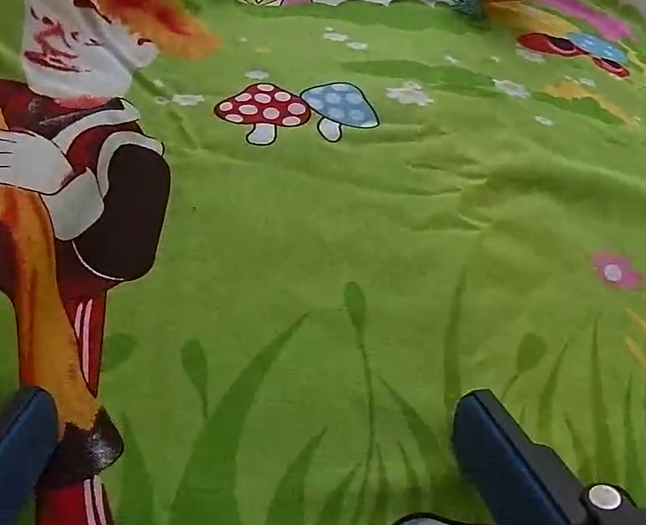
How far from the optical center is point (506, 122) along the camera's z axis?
0.200 meters

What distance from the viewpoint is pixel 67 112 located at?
0.142 meters

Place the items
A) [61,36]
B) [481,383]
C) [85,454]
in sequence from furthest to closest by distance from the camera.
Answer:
[61,36], [481,383], [85,454]

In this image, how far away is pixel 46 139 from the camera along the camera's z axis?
0.427 ft

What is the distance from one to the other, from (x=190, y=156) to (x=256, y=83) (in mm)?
53

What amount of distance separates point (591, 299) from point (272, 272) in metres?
0.108

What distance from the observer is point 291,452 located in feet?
0.359

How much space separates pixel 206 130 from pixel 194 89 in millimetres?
28

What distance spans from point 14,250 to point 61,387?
0.038 metres

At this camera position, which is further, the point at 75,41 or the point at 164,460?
the point at 75,41

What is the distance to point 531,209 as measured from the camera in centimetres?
16.8

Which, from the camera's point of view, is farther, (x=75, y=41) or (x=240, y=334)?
(x=75, y=41)

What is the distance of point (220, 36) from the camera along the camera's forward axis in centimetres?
21.6

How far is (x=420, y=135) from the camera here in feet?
0.608

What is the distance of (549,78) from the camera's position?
239mm

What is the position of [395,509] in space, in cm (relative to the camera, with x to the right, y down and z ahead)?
(1.9, 5.8, 10.3)

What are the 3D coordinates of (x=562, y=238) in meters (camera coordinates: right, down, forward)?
(0.088, -0.008, 0.161)

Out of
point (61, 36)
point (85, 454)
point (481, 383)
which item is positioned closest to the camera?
point (85, 454)

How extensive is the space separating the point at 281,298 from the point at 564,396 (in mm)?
88

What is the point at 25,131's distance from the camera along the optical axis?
0.126m

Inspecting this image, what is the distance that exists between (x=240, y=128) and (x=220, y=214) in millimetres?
44

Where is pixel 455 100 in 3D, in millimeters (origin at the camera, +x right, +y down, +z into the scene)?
(62, -73, 205)

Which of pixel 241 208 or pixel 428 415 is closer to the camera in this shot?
pixel 428 415
